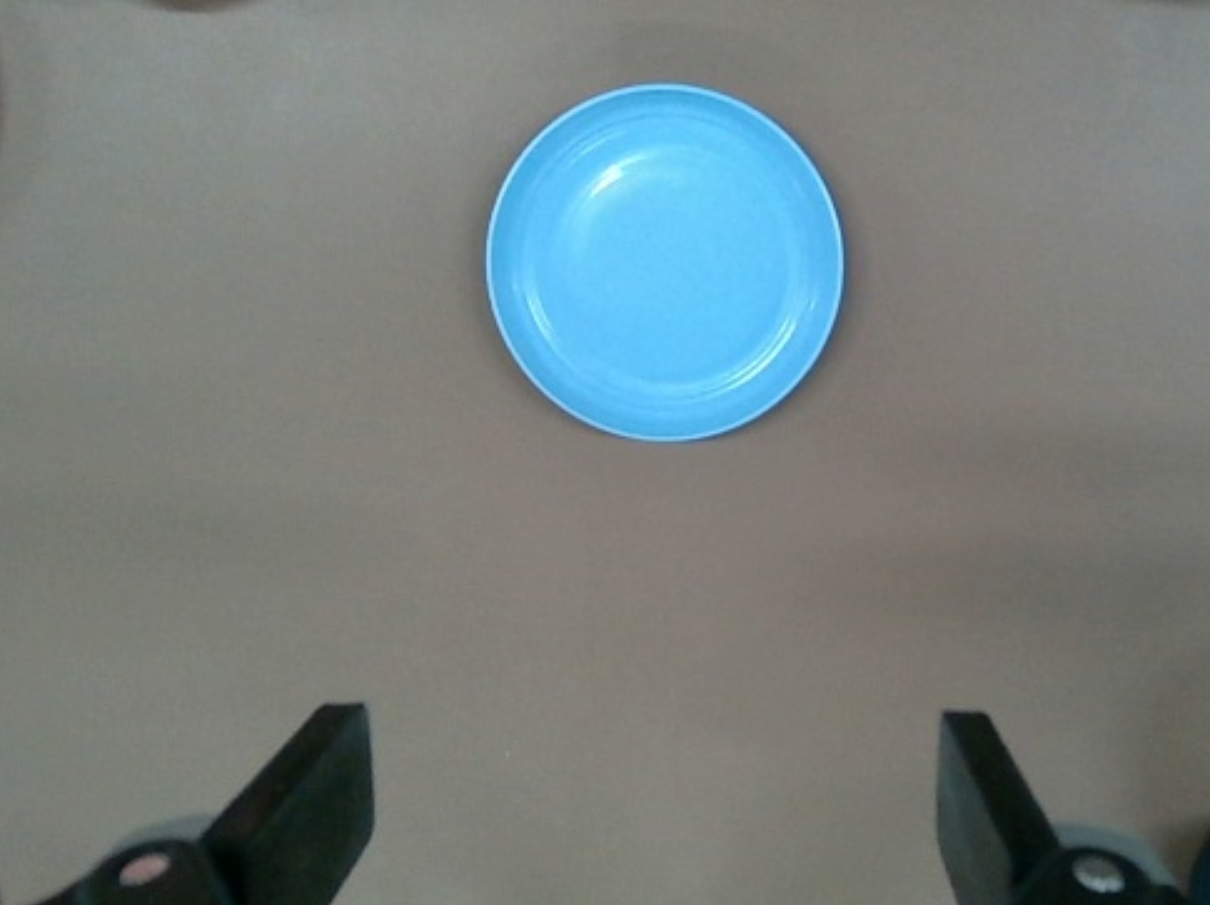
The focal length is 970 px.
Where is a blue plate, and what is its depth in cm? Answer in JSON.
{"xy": [662, 230], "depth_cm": 55.1}
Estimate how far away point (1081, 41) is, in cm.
53.9
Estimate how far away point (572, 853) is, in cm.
63.3
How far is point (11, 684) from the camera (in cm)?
60.6
